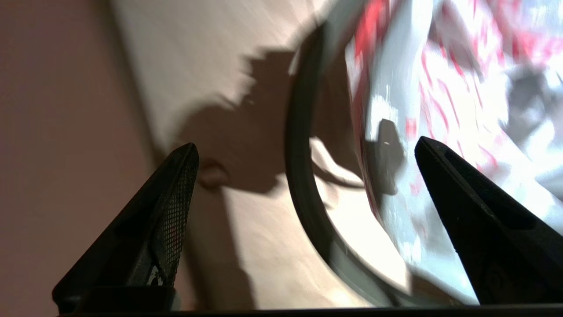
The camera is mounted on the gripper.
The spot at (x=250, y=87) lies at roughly 47.3 cm from the camera.
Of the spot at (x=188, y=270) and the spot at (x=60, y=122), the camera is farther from the spot at (x=188, y=270).
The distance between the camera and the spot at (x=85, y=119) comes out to 42.6 cm.
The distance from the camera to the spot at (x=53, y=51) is 39.2 cm.
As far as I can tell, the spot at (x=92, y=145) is 43.2 cm from the camera.
